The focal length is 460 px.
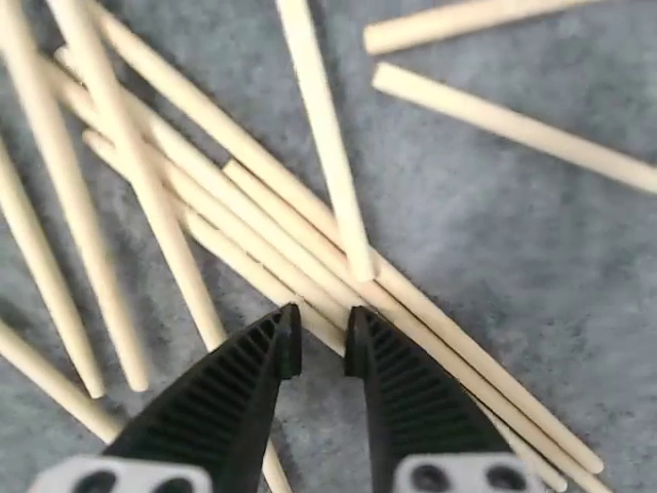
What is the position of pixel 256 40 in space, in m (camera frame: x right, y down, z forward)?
(-0.017, -0.042, 0.094)

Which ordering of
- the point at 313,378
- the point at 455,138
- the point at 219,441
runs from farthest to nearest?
the point at 313,378 → the point at 455,138 → the point at 219,441

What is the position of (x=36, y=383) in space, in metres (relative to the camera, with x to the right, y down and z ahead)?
(-0.081, 0.037, 0.124)

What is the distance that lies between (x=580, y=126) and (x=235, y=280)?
0.294 ft

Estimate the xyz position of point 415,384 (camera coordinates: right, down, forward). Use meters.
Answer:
(0.016, 0.029, 0.097)

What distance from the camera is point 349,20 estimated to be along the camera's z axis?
0.09 m

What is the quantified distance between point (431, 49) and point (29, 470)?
16.0 cm

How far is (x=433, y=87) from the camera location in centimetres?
9.9

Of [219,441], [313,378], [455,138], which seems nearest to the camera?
[219,441]

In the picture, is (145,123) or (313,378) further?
(313,378)

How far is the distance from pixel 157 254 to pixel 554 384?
0.386ft

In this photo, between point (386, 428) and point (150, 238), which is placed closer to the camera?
point (386, 428)

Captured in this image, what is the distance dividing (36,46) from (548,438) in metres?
0.17

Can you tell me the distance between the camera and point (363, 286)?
11.5cm

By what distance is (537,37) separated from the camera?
3.90 inches

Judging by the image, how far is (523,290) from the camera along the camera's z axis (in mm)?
124

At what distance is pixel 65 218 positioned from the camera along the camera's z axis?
0.11m

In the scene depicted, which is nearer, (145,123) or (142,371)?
(145,123)

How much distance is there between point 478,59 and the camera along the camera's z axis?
0.10m

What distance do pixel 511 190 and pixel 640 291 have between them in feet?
0.17

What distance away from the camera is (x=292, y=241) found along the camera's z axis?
10.8 centimetres

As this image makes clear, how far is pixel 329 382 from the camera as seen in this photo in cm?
13.1

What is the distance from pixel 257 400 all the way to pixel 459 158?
0.07 meters
